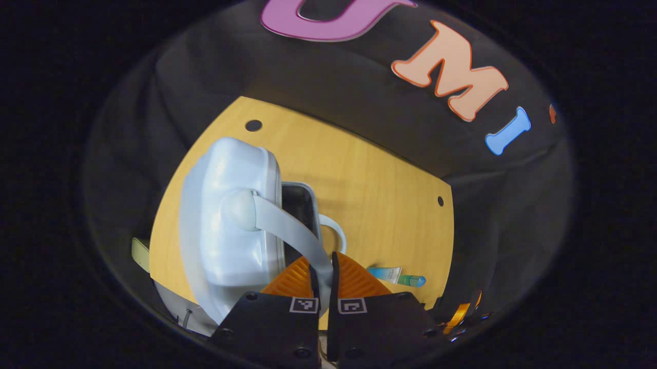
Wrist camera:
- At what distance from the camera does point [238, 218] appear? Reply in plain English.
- Point [238, 218] is at a depth of 3.4 in.
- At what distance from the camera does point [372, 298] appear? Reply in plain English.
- Point [372, 298] is at a depth of 2.4 in.
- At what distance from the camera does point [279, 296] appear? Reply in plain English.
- Point [279, 296] is at a depth of 2.4 in.
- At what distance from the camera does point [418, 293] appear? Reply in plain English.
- Point [418, 293] is at a depth of 16.2 in.
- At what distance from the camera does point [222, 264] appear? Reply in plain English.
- Point [222, 264] is at a depth of 3.3 in.
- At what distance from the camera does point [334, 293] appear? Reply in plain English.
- Point [334, 293] is at a depth of 2.9 in.
